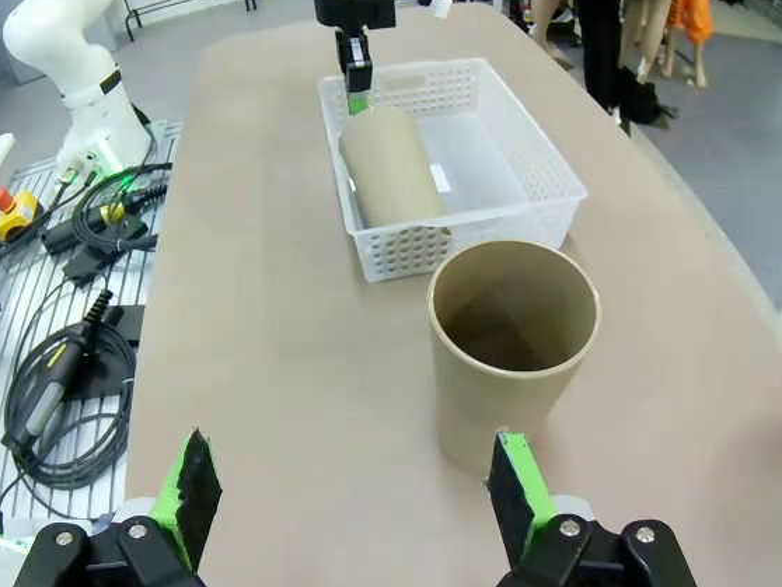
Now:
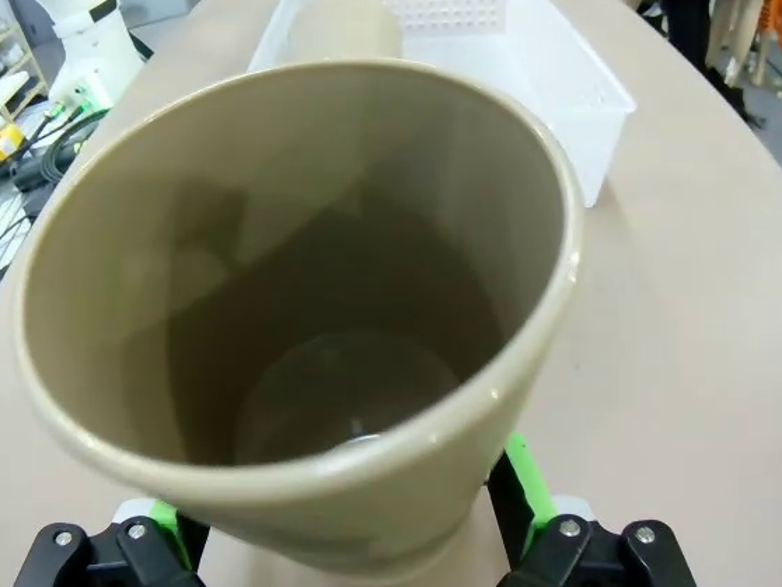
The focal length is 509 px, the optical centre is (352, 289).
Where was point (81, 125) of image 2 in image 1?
[99, 189]
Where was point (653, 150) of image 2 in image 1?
[592, 201]
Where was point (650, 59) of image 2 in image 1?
[583, 121]
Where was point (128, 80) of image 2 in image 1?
[137, 147]
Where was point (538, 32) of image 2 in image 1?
[509, 122]
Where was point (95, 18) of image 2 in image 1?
[105, 91]
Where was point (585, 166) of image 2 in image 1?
[556, 228]
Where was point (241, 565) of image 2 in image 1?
[419, 482]
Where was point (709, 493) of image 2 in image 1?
[650, 402]
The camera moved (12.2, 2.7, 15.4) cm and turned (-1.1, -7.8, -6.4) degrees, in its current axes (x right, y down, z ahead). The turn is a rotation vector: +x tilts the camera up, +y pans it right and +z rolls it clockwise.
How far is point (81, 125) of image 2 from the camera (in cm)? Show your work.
Same point in image 1: (99, 189)
Lens distortion: too large to triangulate
Depth ≈ 70.0 cm
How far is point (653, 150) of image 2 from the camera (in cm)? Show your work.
Same point in image 1: (592, 201)
Lens distortion: too large to triangulate
Depth ≈ 30.3 cm
